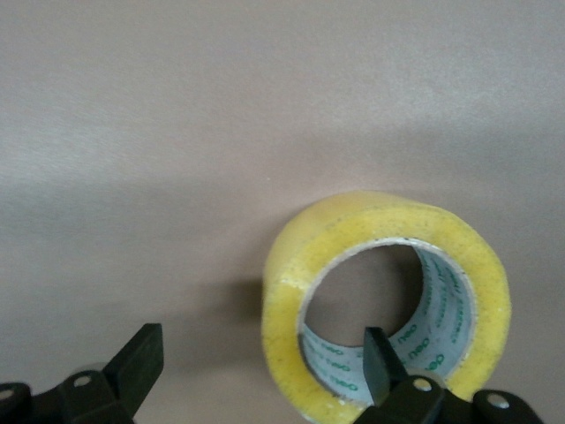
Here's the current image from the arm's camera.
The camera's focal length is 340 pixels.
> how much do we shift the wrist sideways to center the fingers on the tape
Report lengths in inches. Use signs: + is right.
3.6
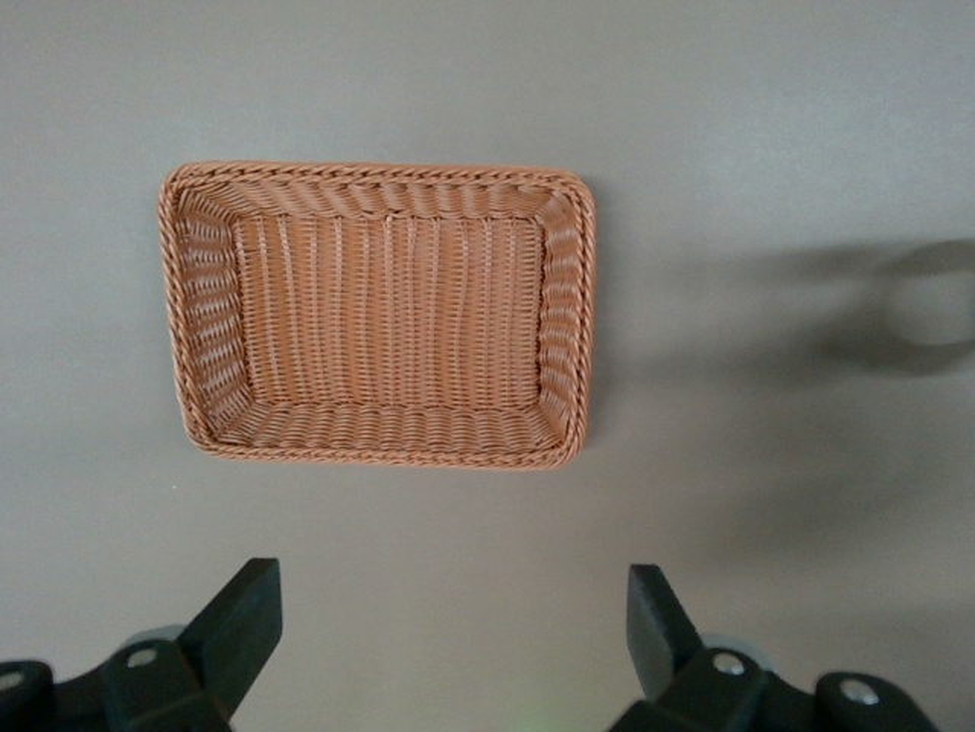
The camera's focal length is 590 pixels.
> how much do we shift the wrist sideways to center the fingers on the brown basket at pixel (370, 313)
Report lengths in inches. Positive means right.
-4.0
